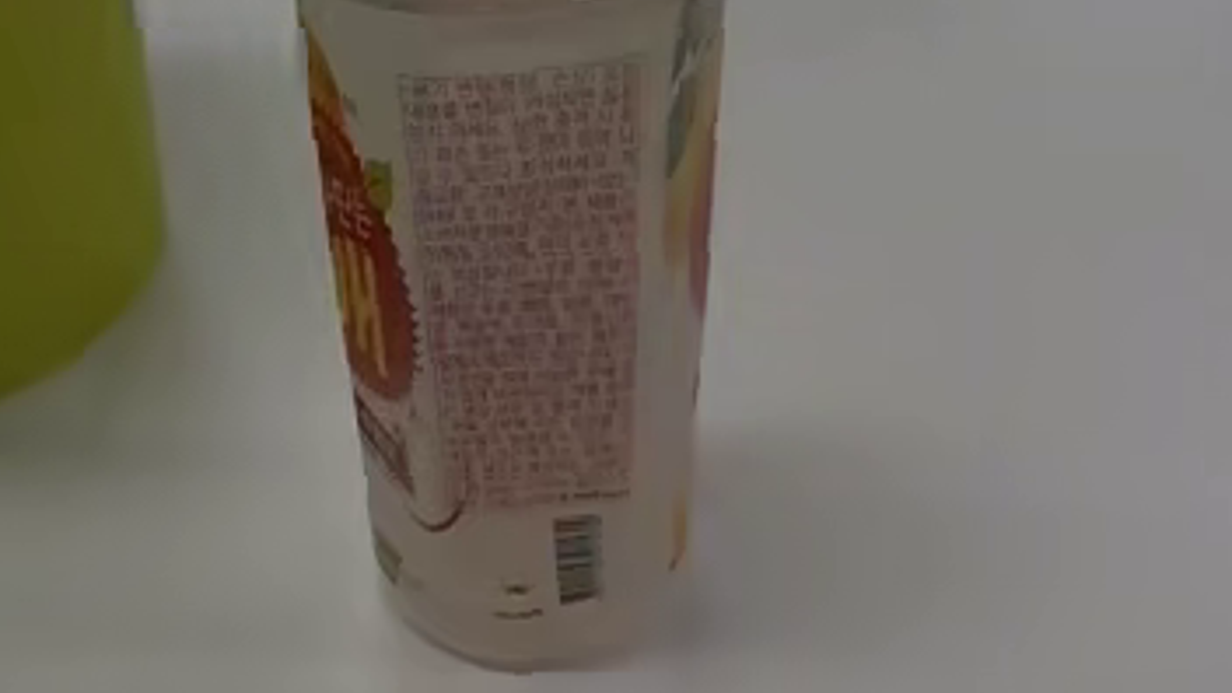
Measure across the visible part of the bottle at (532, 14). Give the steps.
True span ≈ 6.3 cm
Edges: (299, 14), (726, 14)
Span in pixels = 726 − 299 = 427 px
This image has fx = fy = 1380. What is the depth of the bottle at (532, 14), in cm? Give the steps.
Distance from the camera = focal length × true span / span in pixels = 1380 × 6.3 / 427 = 20.4 cm
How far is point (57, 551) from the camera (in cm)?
31.3
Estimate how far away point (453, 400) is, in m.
0.235
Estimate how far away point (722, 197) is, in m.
0.393
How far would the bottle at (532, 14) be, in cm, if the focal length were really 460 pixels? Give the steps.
Distance from the camera = focal length × true span / span in pixels = 460 × 6.3 / 427 = 6.8 cm
